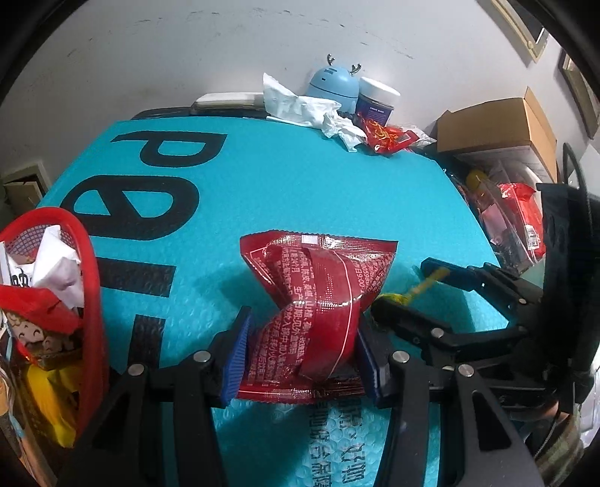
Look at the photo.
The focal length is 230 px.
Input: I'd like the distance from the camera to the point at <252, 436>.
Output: Close to 10 centimetres.
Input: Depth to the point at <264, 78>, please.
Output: Approximately 26 centimetres.
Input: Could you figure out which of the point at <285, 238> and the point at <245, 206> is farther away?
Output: That would be the point at <245, 206>.
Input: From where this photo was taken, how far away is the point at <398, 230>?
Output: Its depth is about 22 centimetres.
